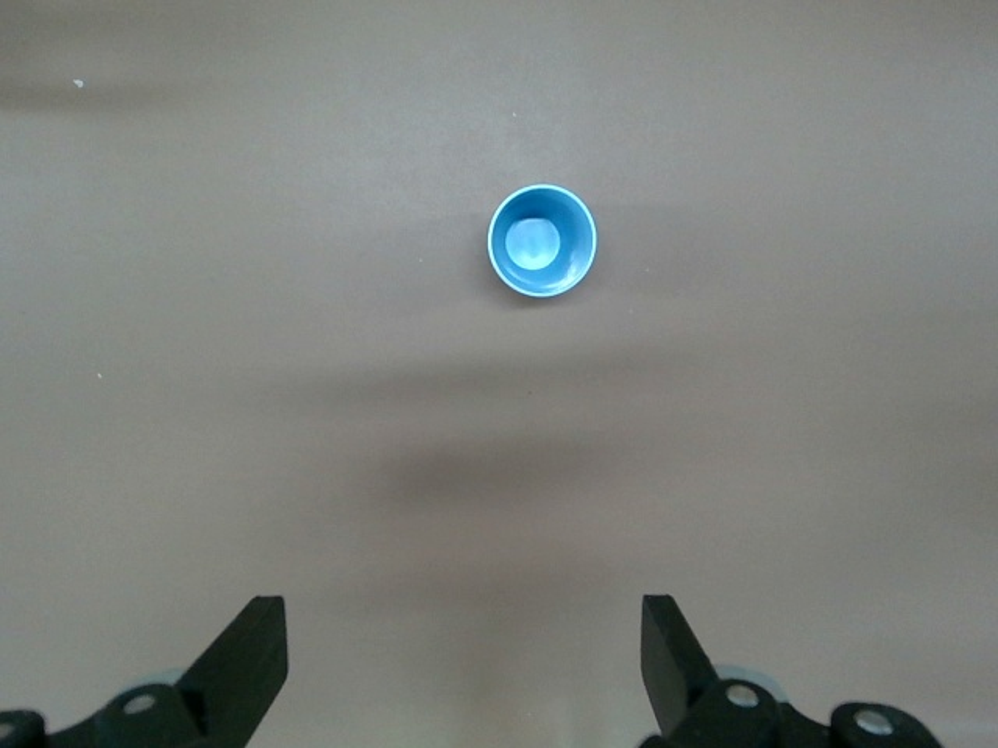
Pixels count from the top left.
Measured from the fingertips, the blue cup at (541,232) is 41.4 cm away.
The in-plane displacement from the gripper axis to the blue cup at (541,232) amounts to 4.3 cm right and 15.9 cm up.
